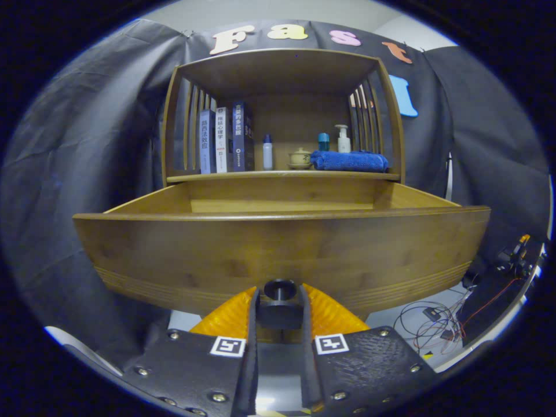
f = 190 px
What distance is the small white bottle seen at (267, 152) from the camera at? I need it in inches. 24.0 in.
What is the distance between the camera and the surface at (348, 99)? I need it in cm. 60.0 cm.
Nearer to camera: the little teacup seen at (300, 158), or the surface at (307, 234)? The surface at (307, 234).
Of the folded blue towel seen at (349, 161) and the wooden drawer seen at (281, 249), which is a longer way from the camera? The folded blue towel.
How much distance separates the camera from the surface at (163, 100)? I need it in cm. 68.1 cm.
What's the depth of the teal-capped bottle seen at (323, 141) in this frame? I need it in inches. 23.0 in.
